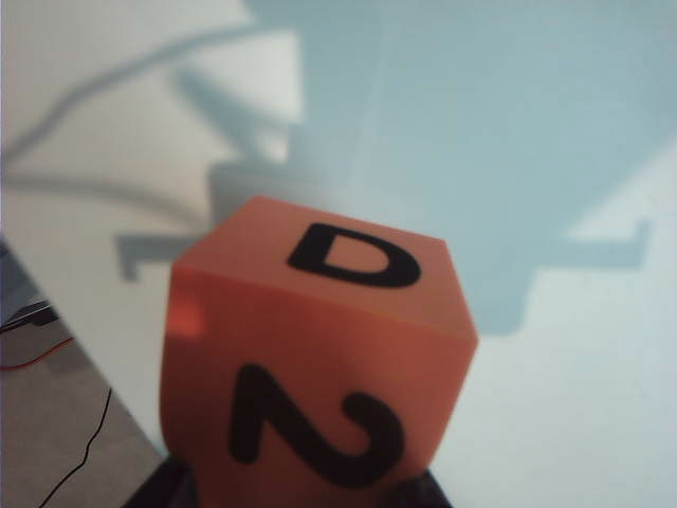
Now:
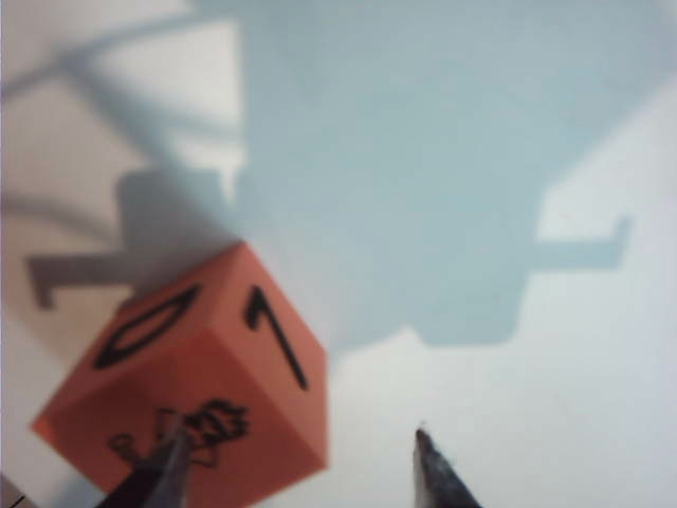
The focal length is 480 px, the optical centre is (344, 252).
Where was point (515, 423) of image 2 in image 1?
[587, 401]
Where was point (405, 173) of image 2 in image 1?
[507, 151]
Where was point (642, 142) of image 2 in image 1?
out of view
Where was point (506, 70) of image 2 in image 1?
[608, 62]
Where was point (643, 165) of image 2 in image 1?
out of view
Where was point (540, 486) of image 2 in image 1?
[605, 467]
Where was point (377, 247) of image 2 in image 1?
[474, 218]
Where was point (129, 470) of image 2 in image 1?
on the gripper
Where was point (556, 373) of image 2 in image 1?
[632, 353]
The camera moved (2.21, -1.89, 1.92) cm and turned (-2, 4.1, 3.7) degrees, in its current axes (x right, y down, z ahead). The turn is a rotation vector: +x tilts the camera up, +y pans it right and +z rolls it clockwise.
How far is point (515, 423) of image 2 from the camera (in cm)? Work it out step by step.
In image 1: (587, 401)
Lens distortion: small
Corrected for the turn = (587, 401) rotated by (2, -4.1, -3.7) degrees = (551, 364)
Shift in y = 364 - 423 = -59 px
Pixels from centre = 364 - 252 = 112 px
Depth = (focal length × move down - pixels from centre × move ahead) / shift = (480 × (-1.89) - 112 × 1.92) / (-59) = (-907.2 - 215.04) / (-59) = -1122.24 / (-59) = 19.0 cm
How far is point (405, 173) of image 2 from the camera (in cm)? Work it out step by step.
In image 1: (507, 151)
Lens distortion: small
Corrected for the turn = (507, 151) rotated by (2, -4.1, -3.7) degrees = (463, 127)
Shift in x = 463 - 405 = 58 px
Pixels from centre = 463 - 344 = 119 px
Depth = (focal length × move right - pixels from centre × move ahead) / shift = (480 × 2.21 - 119 × 1.92) / 58 = (1060.8 - 228.48) / 58 = 832.32 / 58 = 14.4 cm
